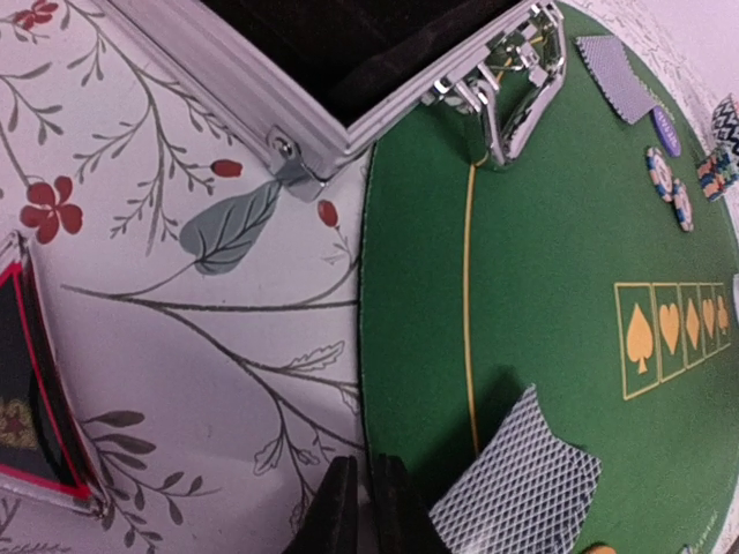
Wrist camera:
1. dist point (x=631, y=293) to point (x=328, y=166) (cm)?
16.5 cm.
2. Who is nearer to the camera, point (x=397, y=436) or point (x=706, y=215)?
Point (x=397, y=436).
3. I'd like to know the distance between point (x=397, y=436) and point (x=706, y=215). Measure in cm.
34.4 cm.
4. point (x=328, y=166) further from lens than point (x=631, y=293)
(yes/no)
No.
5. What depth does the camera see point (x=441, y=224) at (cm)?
12.2 cm.
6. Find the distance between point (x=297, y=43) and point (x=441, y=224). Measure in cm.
7.2 cm.
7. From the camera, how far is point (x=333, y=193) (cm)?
11.1 cm.
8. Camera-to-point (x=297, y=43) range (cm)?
10.4 cm.
